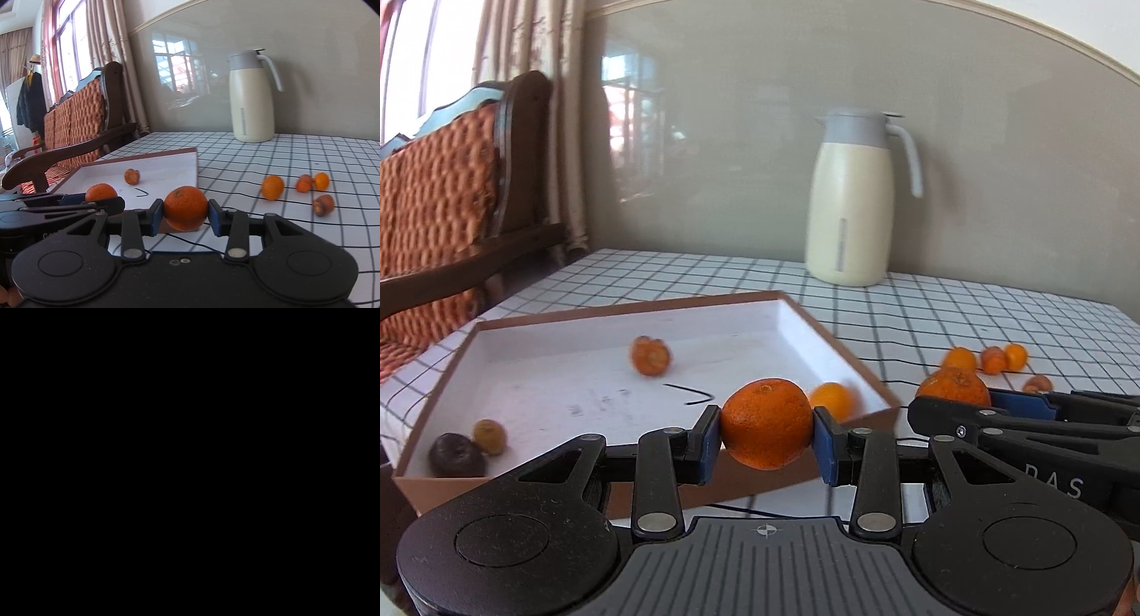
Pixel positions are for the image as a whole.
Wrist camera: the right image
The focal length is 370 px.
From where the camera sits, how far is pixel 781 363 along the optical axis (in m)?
0.354

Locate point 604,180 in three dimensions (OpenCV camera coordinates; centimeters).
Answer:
(-33.2, -27.8, 72.5)

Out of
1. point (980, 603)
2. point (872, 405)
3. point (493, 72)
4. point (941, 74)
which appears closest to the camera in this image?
point (980, 603)

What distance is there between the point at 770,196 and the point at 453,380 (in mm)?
590

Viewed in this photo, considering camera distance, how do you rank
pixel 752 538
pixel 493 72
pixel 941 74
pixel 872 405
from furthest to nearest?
pixel 493 72 > pixel 941 74 > pixel 872 405 > pixel 752 538

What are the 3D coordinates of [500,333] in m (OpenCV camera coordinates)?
(-0.264, 0.023, 0.314)

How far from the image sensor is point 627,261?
0.657 meters

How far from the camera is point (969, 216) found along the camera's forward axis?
613 millimetres

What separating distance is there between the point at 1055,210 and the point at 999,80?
0.282 m

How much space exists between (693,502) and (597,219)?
2.358 feet

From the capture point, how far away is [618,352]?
0.357 m

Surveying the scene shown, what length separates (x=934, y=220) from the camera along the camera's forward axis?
0.631 meters

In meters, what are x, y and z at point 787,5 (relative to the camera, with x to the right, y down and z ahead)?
(0.048, -0.575, 0.534)

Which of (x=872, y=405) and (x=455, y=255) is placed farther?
(x=455, y=255)

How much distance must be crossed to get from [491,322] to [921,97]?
28.78 inches

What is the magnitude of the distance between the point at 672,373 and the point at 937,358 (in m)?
0.276

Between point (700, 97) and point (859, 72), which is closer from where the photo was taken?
point (859, 72)

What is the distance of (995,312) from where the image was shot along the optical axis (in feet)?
1.637

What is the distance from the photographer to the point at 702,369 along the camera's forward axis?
13.32 inches

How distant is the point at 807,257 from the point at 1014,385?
0.374m

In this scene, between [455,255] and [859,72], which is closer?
[455,255]

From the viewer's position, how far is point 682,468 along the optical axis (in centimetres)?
9.6

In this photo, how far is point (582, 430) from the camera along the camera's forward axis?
25.0cm
